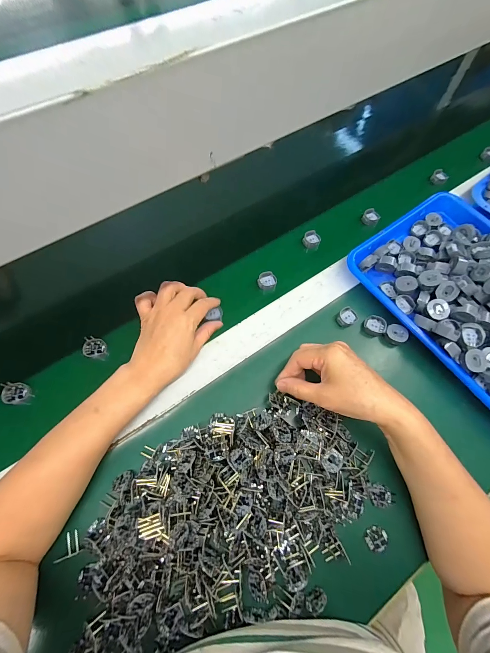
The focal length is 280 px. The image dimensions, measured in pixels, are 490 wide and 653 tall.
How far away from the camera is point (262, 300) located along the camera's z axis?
44.3 centimetres

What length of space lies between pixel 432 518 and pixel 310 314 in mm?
263

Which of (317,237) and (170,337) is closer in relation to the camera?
(170,337)

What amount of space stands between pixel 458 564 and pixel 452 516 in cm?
5.0

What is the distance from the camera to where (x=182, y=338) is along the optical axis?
1.119 ft

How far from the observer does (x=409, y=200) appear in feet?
1.726

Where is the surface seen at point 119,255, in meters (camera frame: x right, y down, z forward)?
(-0.355, -0.201, 0.801)

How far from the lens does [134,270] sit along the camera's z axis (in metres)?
0.828

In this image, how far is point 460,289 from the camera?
1.226 ft

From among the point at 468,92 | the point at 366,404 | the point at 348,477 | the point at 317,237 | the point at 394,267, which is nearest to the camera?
the point at 366,404

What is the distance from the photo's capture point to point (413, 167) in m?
0.551

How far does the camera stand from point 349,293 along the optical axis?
1.389ft

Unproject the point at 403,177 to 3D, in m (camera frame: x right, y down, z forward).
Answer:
(0.302, -0.285, 0.542)

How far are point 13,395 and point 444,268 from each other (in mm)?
603

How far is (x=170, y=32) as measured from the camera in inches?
5.36

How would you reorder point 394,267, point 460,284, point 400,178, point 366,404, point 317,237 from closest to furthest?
point 366,404 → point 460,284 → point 394,267 → point 317,237 → point 400,178

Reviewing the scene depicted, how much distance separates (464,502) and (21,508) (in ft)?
1.323

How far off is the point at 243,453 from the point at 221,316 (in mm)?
192

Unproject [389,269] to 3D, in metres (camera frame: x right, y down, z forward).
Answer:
(0.217, -0.085, 0.425)

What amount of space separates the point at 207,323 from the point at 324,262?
23.0 centimetres

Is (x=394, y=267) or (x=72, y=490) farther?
(x=394, y=267)

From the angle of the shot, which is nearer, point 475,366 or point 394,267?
point 475,366

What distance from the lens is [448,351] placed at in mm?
363
